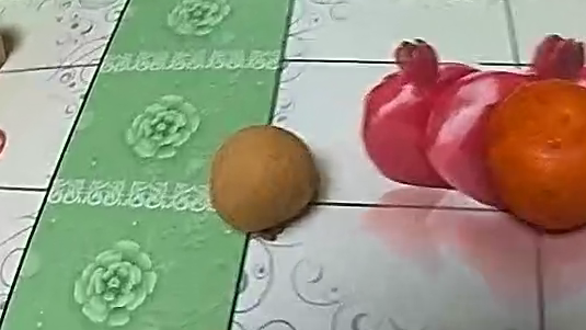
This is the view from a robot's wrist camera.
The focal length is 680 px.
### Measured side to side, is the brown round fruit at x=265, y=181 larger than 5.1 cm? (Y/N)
N.

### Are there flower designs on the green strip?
Yes, the green strip has pale flower designs on it.

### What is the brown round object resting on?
It is resting on a patterned surface, at the edge of the green floral strip.

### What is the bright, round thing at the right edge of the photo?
An orange citrus fruit

